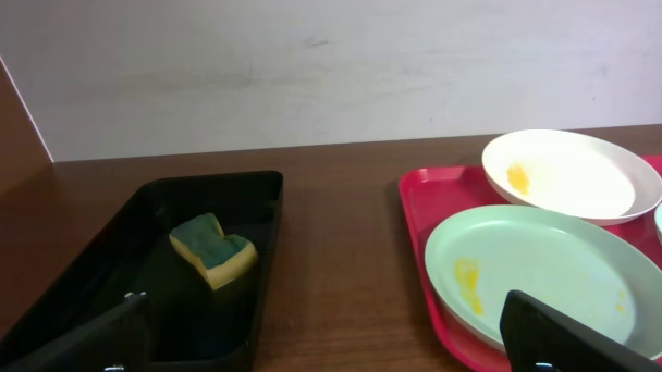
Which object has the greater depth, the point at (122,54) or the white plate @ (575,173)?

point at (122,54)

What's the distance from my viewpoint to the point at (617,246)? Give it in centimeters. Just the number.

32.4

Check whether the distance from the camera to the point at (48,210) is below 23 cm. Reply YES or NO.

NO

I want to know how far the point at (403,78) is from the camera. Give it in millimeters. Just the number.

574

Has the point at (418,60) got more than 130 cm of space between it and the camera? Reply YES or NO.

NO

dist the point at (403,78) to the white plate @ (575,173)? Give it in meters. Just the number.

0.281

